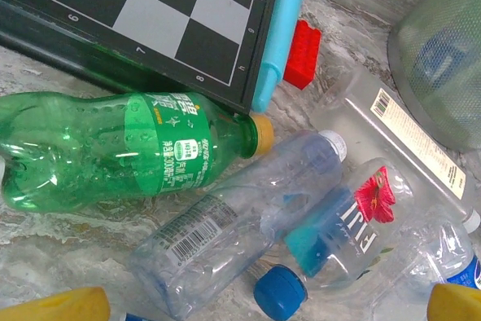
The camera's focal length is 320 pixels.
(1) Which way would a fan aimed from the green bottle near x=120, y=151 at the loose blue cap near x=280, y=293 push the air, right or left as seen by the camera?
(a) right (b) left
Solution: a
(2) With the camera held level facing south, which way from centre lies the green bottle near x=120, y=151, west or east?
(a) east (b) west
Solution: a
